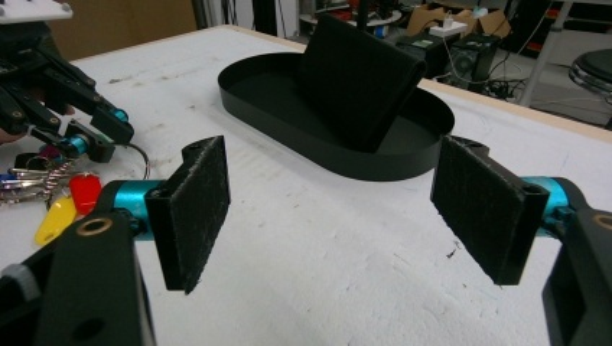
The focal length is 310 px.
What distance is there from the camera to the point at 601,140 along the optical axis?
0.322 metres

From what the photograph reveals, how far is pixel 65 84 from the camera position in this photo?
0.282 meters

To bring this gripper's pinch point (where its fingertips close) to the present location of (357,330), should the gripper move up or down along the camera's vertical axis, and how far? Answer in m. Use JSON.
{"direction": "down", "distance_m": 0.083}

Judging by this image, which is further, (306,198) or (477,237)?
(306,198)

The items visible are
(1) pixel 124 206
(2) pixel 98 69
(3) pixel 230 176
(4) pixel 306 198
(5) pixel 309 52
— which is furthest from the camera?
(2) pixel 98 69

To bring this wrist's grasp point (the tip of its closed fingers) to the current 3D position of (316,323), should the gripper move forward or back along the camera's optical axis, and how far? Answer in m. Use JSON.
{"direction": "forward", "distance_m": 0.067}

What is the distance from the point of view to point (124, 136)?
11.56 inches

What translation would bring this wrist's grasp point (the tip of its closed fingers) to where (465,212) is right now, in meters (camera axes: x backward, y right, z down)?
(0.018, 0.040, 0.006)

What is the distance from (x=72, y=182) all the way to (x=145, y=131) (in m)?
0.104

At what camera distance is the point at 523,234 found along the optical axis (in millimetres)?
74

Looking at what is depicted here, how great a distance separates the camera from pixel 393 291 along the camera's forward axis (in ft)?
0.635

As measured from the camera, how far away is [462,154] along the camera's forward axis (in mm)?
95

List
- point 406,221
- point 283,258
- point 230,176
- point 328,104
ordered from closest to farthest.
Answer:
point 283,258, point 406,221, point 230,176, point 328,104

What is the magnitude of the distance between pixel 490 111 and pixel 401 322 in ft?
0.985

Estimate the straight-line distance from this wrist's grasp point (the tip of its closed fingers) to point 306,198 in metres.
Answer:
0.149

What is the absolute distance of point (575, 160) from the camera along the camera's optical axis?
294 millimetres

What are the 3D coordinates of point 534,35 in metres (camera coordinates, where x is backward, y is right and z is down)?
(-2.168, 1.595, -0.957)

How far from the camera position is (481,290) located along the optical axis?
7.59 inches

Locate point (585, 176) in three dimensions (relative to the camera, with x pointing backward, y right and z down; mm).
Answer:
(-277, 248, 4)

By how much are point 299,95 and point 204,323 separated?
301 millimetres

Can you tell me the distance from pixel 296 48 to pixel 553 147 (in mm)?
436

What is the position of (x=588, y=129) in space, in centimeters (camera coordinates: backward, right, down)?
(-34.0, 30.8, -4.7)

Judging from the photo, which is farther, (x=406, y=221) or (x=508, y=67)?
(x=508, y=67)

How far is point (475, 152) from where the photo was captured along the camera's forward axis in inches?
3.64

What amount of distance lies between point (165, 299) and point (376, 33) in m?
3.062

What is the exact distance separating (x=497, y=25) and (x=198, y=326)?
2.652 metres

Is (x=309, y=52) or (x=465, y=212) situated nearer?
(x=465, y=212)
